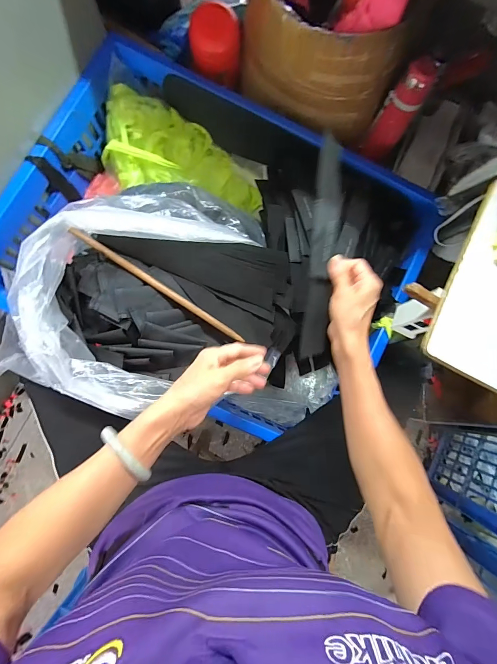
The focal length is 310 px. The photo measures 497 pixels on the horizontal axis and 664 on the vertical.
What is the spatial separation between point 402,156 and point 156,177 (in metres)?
0.608

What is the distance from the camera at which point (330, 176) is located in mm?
421

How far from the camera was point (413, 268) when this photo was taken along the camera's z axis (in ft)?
2.139

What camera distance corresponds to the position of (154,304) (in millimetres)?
521

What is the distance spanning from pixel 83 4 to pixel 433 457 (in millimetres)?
1434

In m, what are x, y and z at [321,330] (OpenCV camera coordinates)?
(0.100, -0.002, 0.425)

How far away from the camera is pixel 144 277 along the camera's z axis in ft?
1.672

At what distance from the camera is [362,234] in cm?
62.6

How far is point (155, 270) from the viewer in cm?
52.5

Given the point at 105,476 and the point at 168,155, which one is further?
the point at 168,155

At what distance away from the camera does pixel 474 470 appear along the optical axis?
2.846 ft

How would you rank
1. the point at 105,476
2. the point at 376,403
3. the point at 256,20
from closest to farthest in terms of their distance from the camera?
the point at 105,476 < the point at 376,403 < the point at 256,20

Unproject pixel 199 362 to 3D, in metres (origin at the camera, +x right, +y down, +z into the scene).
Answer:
(-0.057, 0.035, 0.357)

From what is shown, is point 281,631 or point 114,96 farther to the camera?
point 114,96

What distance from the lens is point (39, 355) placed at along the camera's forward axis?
0.428m

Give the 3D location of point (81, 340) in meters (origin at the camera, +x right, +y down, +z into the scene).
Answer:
(-0.268, 0.014, 0.497)

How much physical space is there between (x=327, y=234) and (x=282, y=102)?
0.462 metres

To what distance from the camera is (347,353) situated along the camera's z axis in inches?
14.92

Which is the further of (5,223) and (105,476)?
(5,223)

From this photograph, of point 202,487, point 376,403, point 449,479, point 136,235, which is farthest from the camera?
point 449,479

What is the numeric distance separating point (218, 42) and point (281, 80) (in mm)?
154

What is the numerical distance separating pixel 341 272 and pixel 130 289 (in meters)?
0.334

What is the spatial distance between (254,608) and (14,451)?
105.4 centimetres
